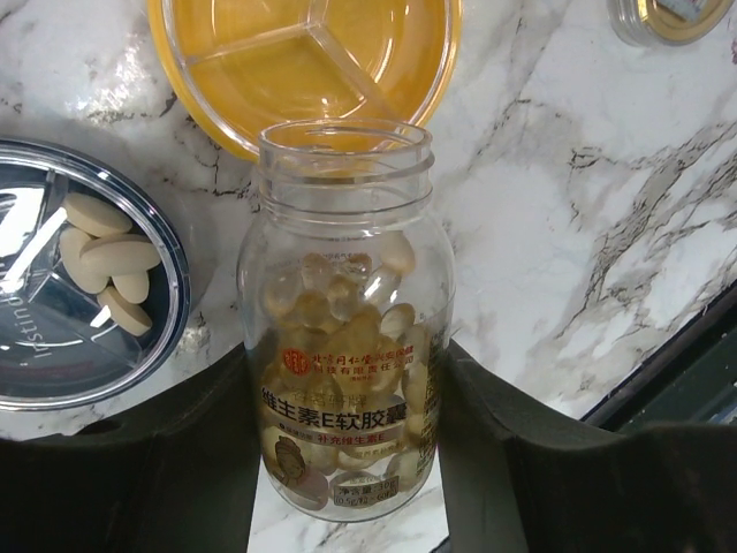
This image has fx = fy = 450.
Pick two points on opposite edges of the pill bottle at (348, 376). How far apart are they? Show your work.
Physical size ≈ 9.6 cm
Opposite edges: (340, 120), (354, 521)
Apparent size = √((354 - 340)² + (521 - 120)²) = 401 px
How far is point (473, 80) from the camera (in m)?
0.14
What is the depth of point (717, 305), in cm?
23.4
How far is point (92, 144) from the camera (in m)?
0.12
